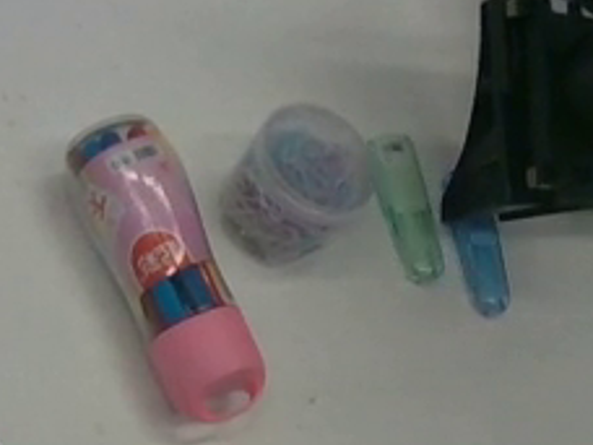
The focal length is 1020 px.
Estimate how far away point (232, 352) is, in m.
0.415
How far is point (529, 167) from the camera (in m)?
0.470
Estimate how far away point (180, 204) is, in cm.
43.1
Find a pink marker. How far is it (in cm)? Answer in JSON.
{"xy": [136, 201], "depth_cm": 42.2}
